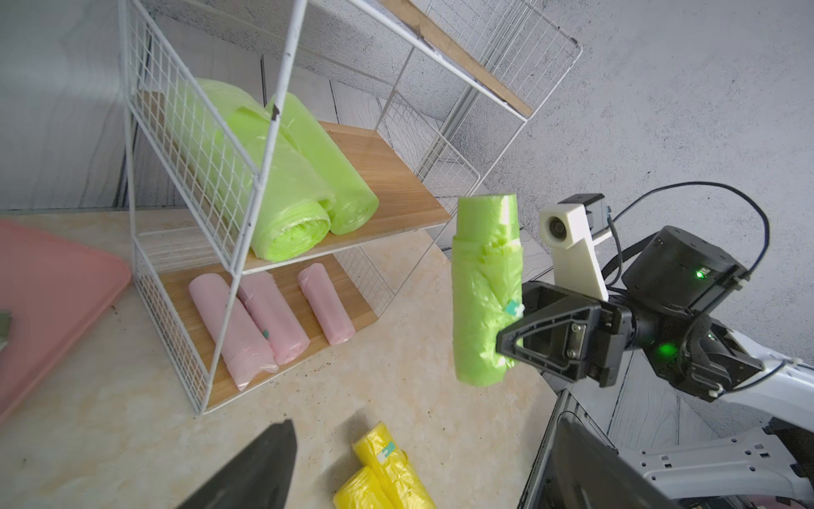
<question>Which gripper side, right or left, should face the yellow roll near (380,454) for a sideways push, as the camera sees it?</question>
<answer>left</answer>
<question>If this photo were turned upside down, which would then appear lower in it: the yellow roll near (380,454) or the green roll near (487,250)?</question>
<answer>the green roll</answer>
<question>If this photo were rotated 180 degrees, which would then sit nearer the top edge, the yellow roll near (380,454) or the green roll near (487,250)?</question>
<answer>the yellow roll</answer>
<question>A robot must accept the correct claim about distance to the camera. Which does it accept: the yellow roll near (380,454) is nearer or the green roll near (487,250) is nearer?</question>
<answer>the green roll is nearer</answer>
